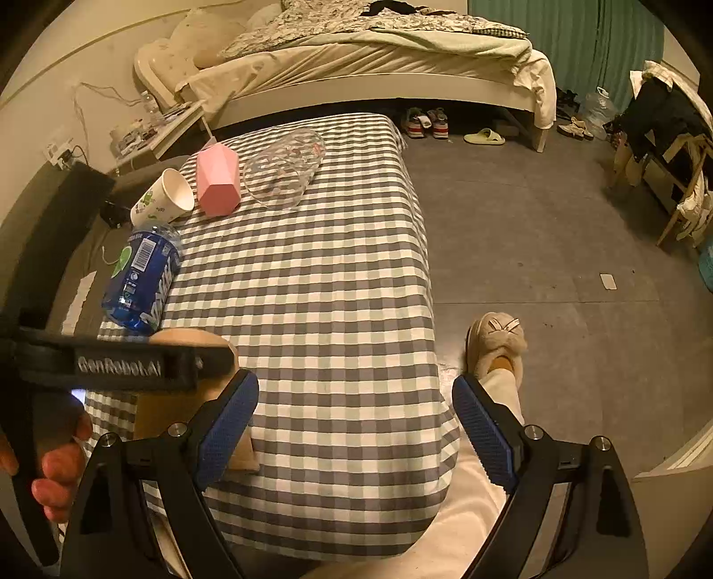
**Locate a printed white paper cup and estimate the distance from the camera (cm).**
163,199, 26.8 cm

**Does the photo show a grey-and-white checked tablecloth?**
yes

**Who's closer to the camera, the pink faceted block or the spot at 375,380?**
the spot at 375,380

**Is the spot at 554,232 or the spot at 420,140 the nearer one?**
the spot at 554,232

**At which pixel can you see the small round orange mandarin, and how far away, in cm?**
No small round orange mandarin in view, so I can't say.

